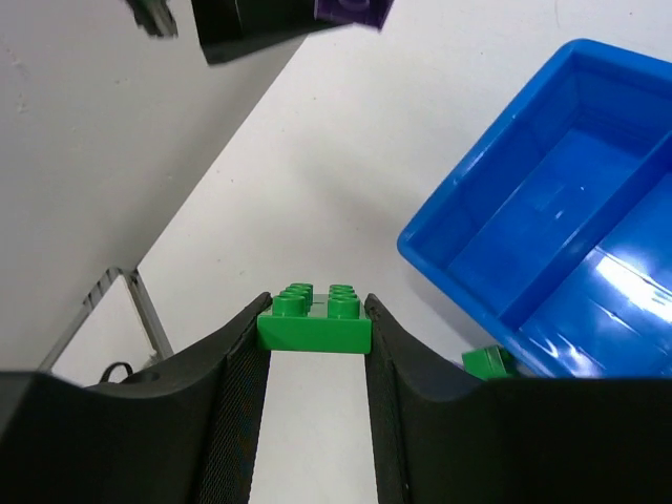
Seen from the camera, the surface at 481,180 lies at a depth of 322 millimeters.
A straight line from the surface at 224,217 to the surface at 643,26 would be 506 millimeters long.
Measured from the camera, the closer of the surface at 149,65 and the surface at 446,99 is the surface at 446,99.
In the comparison between the surface at 224,217 and the surface at 159,219, the closer to the camera is the surface at 224,217.
